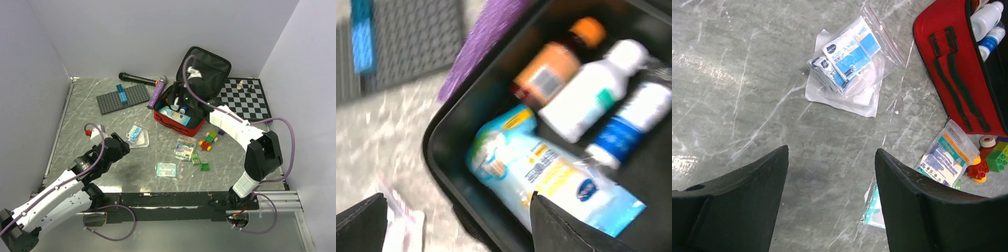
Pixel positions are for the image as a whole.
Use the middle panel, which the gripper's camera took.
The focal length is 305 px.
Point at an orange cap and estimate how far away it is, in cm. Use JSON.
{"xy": [590, 31], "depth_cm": 28.9}
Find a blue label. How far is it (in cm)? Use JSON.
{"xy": [629, 126], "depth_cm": 26.5}
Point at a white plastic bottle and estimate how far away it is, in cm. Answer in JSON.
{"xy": [588, 96], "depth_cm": 27.3}
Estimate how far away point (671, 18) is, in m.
0.225
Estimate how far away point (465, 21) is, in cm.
39.2
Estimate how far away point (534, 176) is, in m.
0.305
